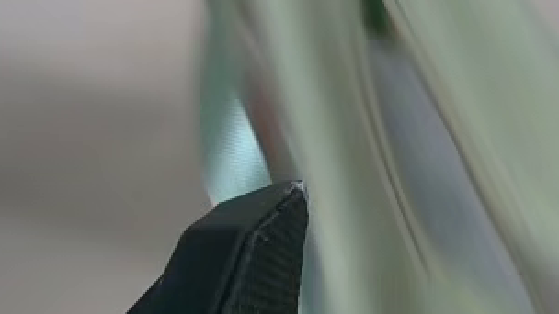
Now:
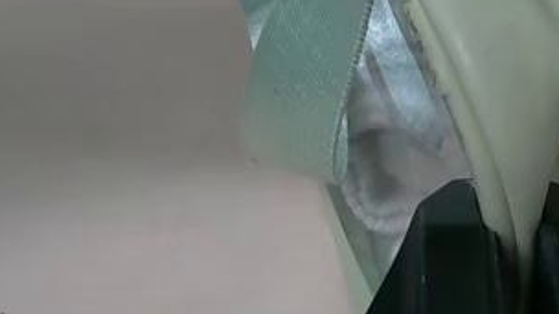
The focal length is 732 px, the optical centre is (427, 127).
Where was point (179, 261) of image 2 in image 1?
out of view
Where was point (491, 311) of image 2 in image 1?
on the gripper
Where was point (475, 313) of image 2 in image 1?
on the gripper
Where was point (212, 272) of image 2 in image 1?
out of view
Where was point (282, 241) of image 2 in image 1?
out of view
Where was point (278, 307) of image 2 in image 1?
out of view
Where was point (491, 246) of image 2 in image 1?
on the gripper
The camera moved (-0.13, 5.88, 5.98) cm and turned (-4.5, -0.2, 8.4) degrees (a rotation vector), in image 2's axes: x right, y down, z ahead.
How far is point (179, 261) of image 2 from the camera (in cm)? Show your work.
In image 1: out of view, so can't triangulate
Depth: about 21.0 cm
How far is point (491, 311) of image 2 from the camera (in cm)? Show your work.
In image 1: it moves with the camera, so can't triangulate
Depth: about 6.6 cm
